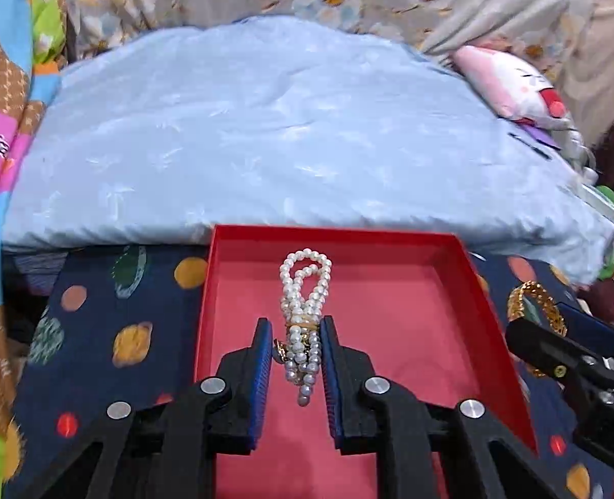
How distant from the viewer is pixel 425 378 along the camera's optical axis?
241mm

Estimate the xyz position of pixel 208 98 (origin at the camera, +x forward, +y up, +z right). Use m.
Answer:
(0.447, 0.244, -0.158)

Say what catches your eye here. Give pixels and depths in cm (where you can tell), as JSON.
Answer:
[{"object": "pearl strand", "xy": [304, 316]}, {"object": "red tray", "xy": [493, 332], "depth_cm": 23.3}]

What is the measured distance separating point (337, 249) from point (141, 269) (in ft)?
0.627

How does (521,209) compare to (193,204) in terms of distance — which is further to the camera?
(521,209)

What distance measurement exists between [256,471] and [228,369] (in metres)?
0.151

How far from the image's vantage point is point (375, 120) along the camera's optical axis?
19.13 inches

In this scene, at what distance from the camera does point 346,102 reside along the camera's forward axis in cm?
51.4

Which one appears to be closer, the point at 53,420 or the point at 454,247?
the point at 53,420

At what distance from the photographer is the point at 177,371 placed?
21.7 centimetres

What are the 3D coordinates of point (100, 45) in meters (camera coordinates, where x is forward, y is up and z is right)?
(0.664, 0.640, -0.638)

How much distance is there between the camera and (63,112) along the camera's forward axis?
0.377 m

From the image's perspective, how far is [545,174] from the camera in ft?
1.748

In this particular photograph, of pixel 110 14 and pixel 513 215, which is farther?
pixel 110 14

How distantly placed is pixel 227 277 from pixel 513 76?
0.994 metres

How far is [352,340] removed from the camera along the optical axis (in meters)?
0.259

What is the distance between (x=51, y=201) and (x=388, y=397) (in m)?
0.361

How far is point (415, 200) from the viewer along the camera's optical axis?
34.9cm
